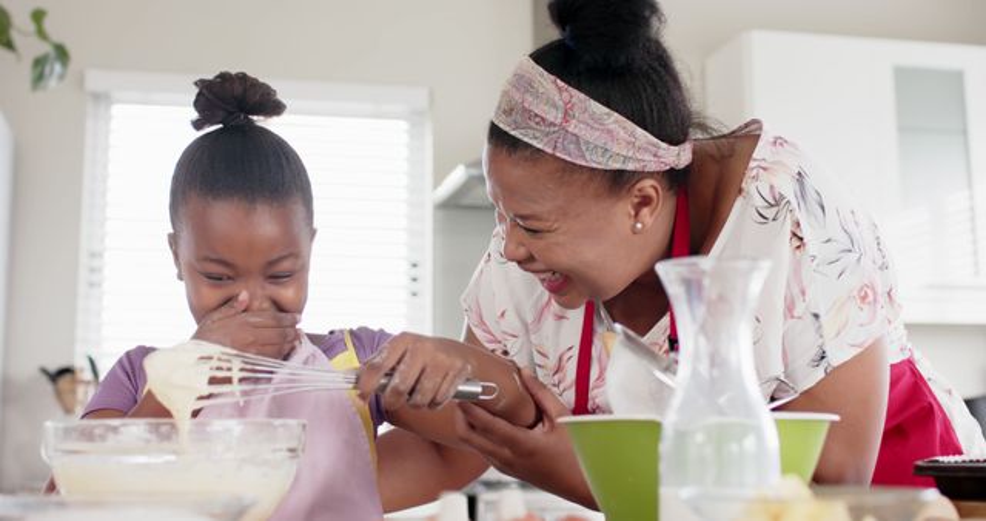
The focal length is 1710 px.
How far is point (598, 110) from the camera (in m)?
1.671
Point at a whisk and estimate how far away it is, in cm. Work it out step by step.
Location: (273, 376)
Edge pixels: (159, 352), (498, 392)
Size in the image = sqrt((498 - 159)^2 + (392 - 352)^2) = 341 px
Actual size: about 29.7 cm
Depth = focal length * actual size / size in the image = 1710 * 29.7 / 341 = 148.9 cm
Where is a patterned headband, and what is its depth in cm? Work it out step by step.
Location: (580, 125)
Edge pixels: (501, 93), (683, 167)
Size in the image = sqrt((683 - 501)^2 + (167 - 93)^2) = 196 px
Actual size: about 19.3 cm
Depth = focal length * actual size / size in the image = 1710 * 19.3 / 196 = 168.4 cm
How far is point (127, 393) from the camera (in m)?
1.801
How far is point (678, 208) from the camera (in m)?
1.768
